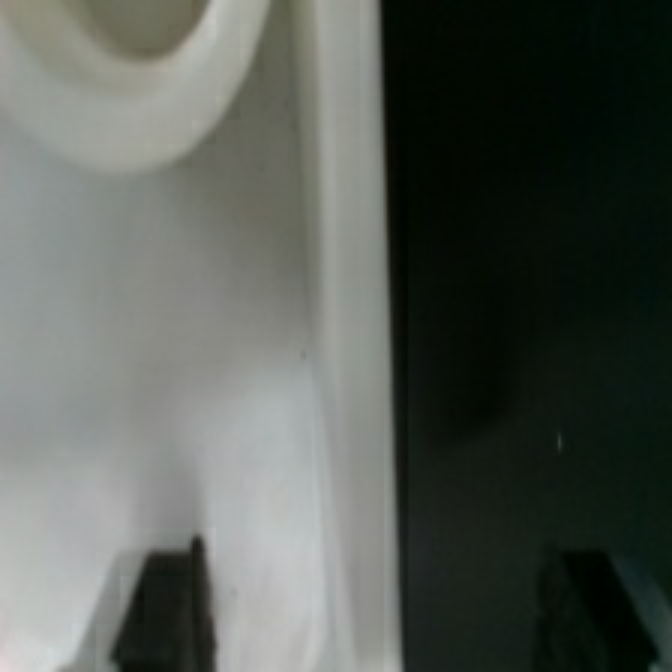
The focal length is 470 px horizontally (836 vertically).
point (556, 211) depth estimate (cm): 9.5
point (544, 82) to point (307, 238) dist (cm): 4.9
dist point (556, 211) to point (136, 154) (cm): 7.7
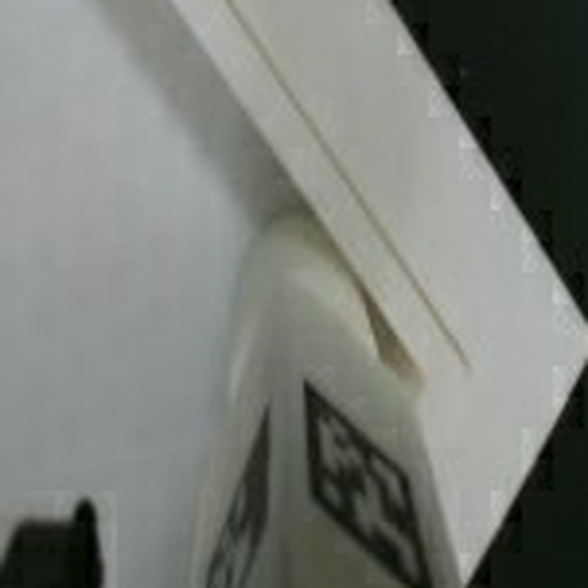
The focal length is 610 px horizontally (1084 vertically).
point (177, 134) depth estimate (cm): 14.7
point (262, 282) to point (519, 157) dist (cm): 6.9
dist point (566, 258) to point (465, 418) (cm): 4.6
